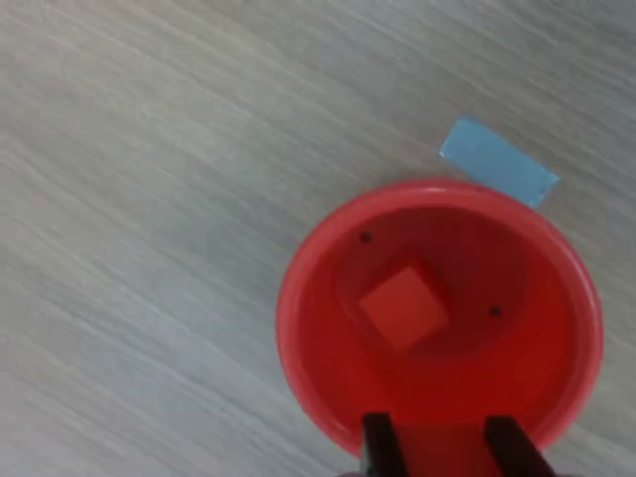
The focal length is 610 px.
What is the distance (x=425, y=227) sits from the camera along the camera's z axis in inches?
9.49

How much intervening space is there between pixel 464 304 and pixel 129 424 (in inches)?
6.80

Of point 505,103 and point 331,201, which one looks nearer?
point 505,103

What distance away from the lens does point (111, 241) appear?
0.275 meters

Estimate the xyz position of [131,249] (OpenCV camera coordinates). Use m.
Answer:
(-0.083, 0.004, 0.275)

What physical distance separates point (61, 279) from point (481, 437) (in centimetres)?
21.2

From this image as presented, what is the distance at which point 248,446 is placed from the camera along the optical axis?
29.0 centimetres

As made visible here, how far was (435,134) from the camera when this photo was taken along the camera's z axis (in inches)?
9.35

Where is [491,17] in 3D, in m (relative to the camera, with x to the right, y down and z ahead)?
(0.064, -0.081, 0.224)

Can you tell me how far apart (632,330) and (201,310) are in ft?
0.593

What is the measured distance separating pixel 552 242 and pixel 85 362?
0.733ft

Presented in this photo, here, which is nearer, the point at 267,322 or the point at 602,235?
the point at 602,235

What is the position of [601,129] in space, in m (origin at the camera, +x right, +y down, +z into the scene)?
(0.105, -0.041, 0.227)

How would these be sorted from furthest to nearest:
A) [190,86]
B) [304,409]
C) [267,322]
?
[267,322]
[190,86]
[304,409]

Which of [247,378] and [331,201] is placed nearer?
[331,201]

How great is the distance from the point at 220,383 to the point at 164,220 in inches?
3.16

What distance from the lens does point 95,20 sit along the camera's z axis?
25.1 centimetres

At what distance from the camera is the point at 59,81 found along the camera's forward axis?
0.260 meters

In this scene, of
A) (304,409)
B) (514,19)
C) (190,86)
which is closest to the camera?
(304,409)

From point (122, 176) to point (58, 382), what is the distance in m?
0.112

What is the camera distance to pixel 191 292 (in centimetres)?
27.5

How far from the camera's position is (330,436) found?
7.81 inches

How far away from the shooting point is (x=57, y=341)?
0.295 metres
